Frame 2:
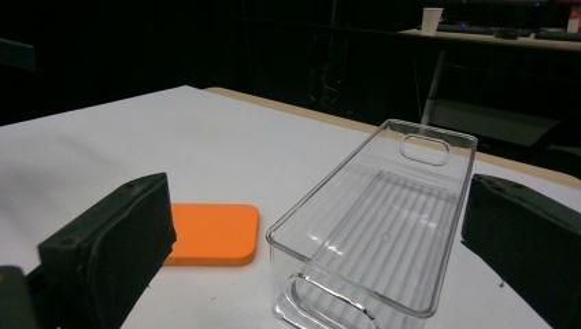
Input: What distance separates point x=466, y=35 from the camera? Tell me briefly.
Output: Estimated at 118.5 cm.
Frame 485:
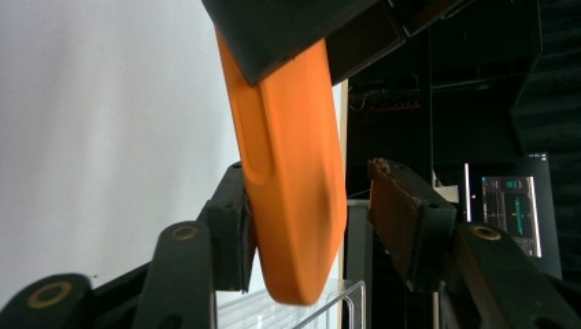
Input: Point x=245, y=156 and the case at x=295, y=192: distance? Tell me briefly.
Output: Around 1.6 cm.
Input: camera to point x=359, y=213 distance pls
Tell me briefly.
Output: I'd estimate 176.1 cm.
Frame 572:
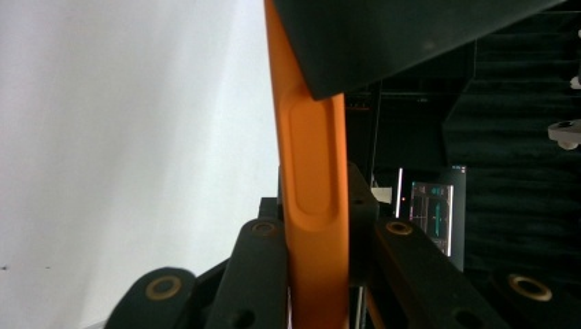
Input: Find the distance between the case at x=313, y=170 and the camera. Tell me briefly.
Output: 5.9 cm or so.
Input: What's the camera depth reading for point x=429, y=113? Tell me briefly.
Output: 191.7 cm.
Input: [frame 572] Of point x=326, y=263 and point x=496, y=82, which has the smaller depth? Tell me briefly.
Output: Pretty sure it's point x=326, y=263.
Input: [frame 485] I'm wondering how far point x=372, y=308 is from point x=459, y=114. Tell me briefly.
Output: Straight line: 128.8 cm.
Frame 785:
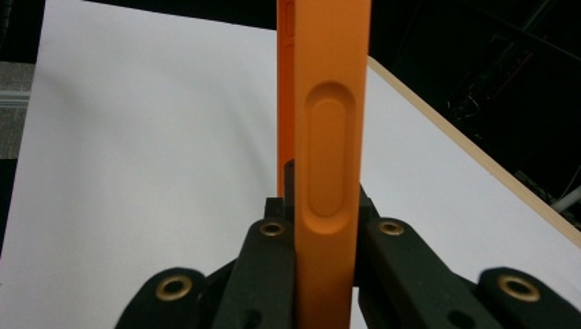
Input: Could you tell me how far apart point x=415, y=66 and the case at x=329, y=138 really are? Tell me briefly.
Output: About 166.5 cm apart.
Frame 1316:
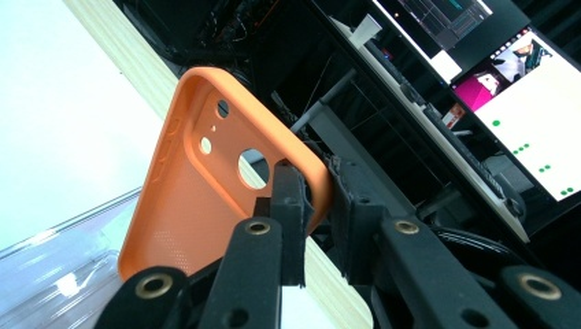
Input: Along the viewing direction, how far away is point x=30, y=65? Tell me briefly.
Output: It's about 24.0 cm away.
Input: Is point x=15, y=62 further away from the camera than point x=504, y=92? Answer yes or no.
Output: No
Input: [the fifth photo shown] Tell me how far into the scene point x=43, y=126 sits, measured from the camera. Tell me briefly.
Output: 21.6 cm.
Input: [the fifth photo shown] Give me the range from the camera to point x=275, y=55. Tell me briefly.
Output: About 169.9 cm from the camera.
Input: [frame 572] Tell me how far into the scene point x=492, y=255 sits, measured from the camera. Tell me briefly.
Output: Depth: 182.1 cm.
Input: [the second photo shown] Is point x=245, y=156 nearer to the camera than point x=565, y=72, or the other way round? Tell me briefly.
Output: The closer one is point x=245, y=156.
